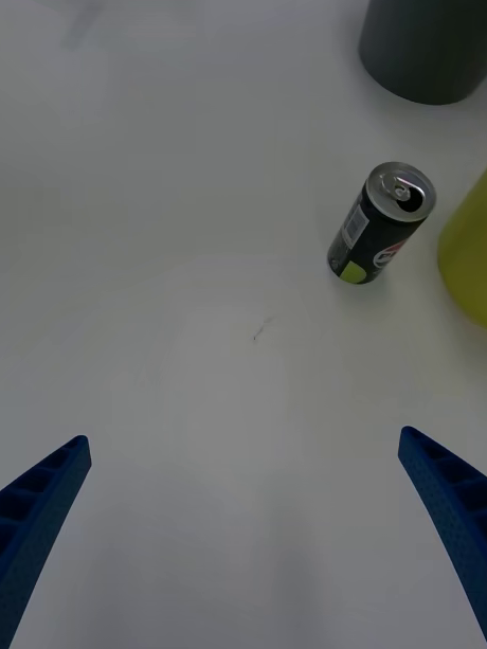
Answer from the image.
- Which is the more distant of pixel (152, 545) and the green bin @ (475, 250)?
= green bin @ (475, 250)
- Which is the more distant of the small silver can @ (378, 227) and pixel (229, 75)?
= pixel (229, 75)
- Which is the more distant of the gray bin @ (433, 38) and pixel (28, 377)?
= gray bin @ (433, 38)
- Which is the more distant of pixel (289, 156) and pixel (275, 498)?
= pixel (289, 156)
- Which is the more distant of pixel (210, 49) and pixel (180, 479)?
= pixel (210, 49)
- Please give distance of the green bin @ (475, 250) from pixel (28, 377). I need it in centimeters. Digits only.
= 36.9
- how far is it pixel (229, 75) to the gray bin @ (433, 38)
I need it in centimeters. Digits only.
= 21.1
